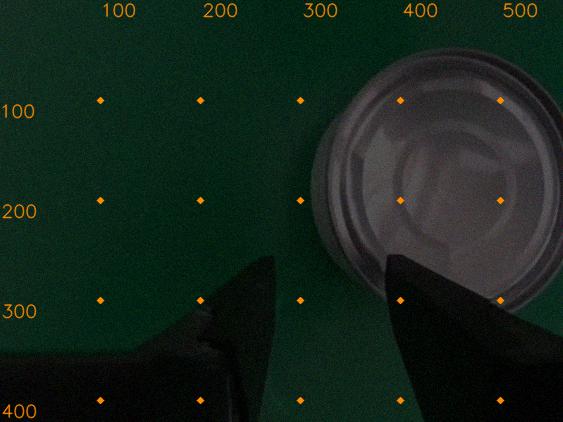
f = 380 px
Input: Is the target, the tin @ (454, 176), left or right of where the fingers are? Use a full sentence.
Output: To grasp the tin @ (454, 176), the jaws have to slide right.
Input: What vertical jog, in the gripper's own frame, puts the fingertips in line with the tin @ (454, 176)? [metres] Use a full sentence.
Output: In the wrist camera image, the vertical offset of the tin @ (454, 176) from the gripper's pointing line is 0.023m up.
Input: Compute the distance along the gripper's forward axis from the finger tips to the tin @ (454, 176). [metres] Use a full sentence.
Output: Only counting the approach direction, the tin @ (454, 176) is forward of the fingertip plane by 0.025m.
